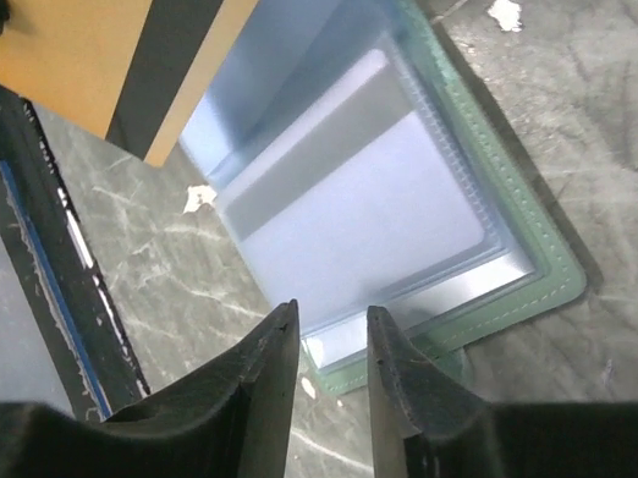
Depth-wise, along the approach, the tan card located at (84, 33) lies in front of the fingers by 1.5 inches.
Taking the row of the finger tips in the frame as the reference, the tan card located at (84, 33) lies above it.
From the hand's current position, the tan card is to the left.
